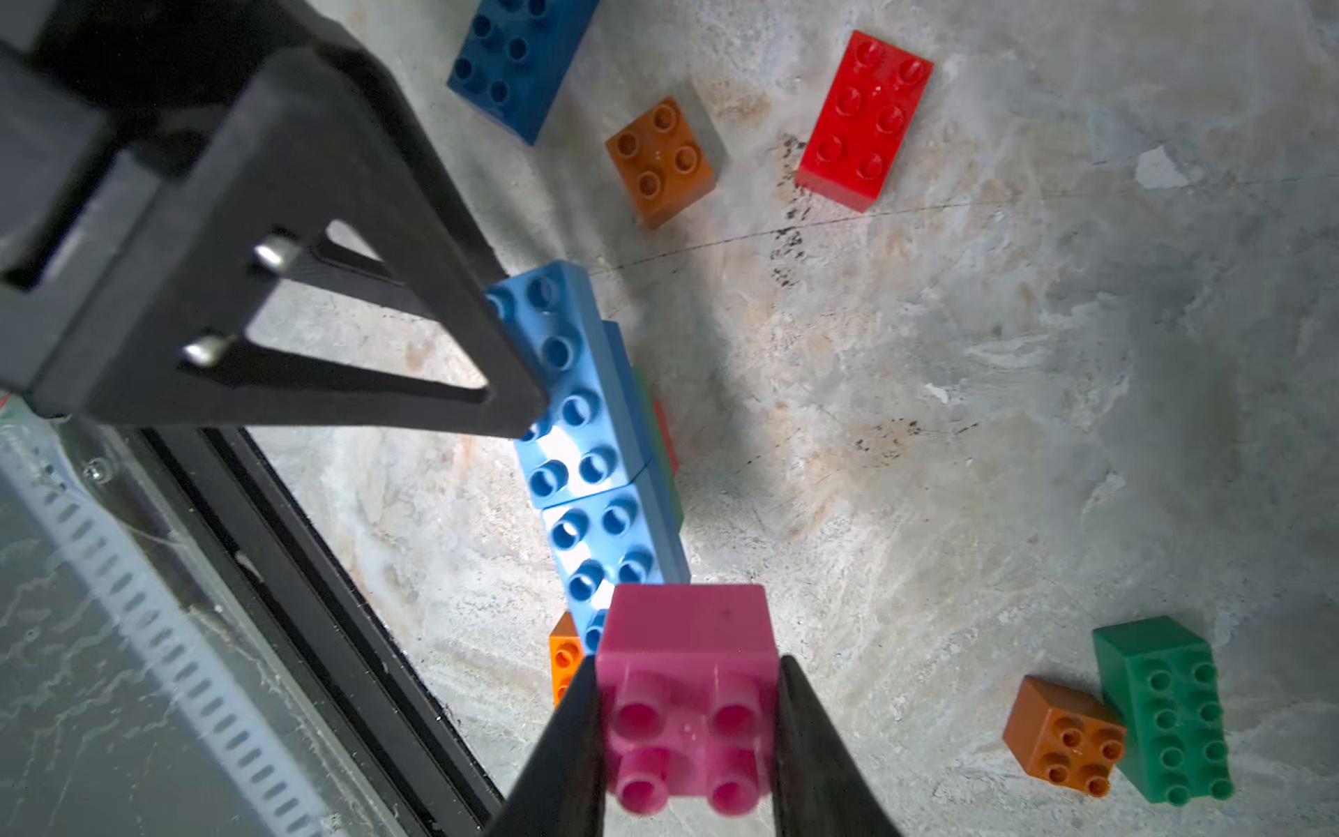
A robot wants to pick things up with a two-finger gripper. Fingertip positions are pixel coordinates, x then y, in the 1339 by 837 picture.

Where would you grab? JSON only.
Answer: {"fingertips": [[608, 208], [719, 132]]}

